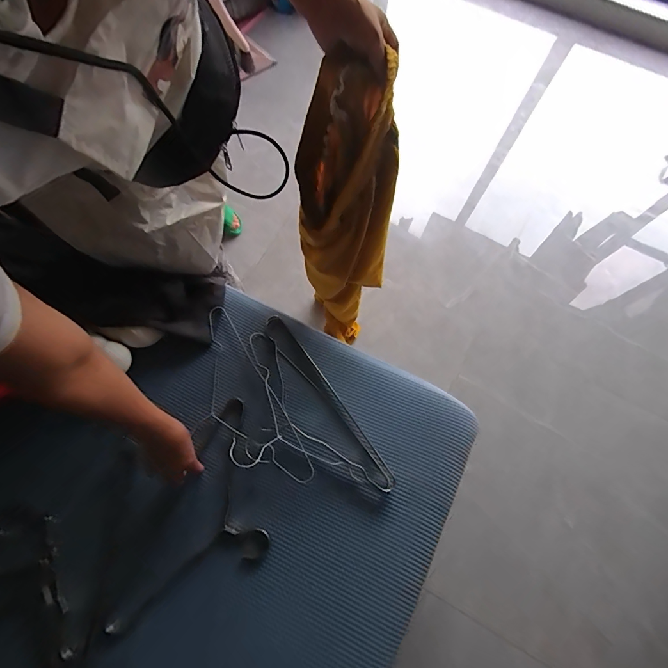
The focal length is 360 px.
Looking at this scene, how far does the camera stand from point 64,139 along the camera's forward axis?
0.231 m

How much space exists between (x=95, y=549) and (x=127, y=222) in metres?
0.575

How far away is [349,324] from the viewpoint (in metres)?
1.145

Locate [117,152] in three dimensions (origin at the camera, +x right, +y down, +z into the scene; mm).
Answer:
(-169, -142, 279)

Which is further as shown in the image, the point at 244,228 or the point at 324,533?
the point at 244,228

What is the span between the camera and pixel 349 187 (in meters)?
0.587

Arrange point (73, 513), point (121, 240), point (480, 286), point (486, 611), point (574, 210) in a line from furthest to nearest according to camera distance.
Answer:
point (574, 210), point (480, 286), point (486, 611), point (73, 513), point (121, 240)

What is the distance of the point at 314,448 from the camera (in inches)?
25.88

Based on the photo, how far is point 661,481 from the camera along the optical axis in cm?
107.4

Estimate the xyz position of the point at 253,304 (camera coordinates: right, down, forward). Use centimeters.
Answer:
(-17.4, -6.3, 77.5)

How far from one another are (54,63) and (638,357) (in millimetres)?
1610

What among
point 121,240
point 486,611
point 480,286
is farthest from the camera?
point 480,286

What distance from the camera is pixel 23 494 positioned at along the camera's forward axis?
0.635 metres

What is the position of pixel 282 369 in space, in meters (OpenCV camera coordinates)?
(-0.104, 0.072, 0.721)

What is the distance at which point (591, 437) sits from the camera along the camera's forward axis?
1117 millimetres

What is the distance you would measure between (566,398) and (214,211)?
3.915 feet

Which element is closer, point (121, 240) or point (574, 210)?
point (121, 240)

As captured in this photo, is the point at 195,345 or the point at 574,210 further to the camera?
the point at 574,210

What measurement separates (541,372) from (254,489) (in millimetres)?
1017

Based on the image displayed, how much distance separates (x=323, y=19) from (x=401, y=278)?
3.162 feet

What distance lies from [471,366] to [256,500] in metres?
0.856

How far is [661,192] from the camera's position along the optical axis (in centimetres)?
164.2

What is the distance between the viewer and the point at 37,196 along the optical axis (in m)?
0.484
